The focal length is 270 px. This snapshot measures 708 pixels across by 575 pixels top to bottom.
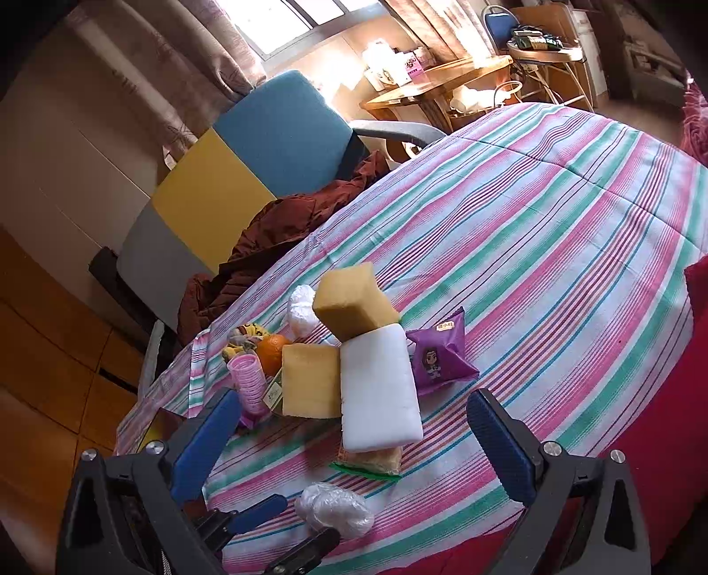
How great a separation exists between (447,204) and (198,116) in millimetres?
1076

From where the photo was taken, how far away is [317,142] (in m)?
0.818

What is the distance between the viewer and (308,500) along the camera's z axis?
0.172 meters

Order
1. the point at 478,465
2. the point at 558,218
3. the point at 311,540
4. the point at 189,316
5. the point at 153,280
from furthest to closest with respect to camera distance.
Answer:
the point at 153,280
the point at 189,316
the point at 558,218
the point at 478,465
the point at 311,540

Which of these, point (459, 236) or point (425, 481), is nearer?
point (425, 481)

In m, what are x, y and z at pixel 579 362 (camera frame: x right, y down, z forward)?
(0.164, 0.038, 0.144)

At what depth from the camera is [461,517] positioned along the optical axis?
5.27 inches

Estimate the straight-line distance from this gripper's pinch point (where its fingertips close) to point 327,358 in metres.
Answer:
0.107

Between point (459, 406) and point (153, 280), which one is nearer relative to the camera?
point (459, 406)

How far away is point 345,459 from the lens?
0.192m

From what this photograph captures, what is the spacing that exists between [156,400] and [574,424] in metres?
0.765

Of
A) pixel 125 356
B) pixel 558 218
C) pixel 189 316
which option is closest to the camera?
pixel 558 218

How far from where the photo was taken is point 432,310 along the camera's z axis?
0.251 meters

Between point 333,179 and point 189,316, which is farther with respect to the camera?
point 333,179

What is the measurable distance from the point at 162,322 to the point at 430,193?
3.924 feet

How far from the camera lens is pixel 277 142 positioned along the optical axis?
2.593 feet

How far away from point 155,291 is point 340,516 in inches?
46.19

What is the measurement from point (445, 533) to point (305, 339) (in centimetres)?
25.9

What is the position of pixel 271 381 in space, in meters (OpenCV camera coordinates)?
(-0.087, 0.077, 0.277)

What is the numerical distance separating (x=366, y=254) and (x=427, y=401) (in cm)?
21.4

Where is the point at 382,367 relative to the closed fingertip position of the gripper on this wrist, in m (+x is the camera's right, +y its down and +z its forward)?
(0.022, 0.007, 0.071)

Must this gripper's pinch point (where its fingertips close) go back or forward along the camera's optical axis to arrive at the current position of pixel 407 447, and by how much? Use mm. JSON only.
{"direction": "forward", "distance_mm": 59}

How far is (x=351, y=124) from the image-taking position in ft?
2.839

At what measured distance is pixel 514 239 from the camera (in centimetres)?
23.5

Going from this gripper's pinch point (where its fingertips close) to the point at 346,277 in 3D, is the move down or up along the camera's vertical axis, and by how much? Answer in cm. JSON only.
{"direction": "up", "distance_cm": 6.4}

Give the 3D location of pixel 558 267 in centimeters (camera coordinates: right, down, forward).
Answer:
(18.4, -3.8, 19.1)

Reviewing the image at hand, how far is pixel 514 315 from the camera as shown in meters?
0.198
